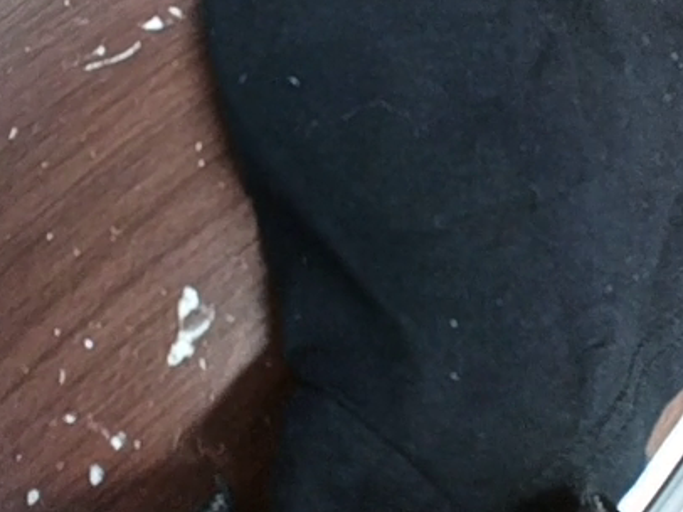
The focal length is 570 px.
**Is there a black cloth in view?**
yes

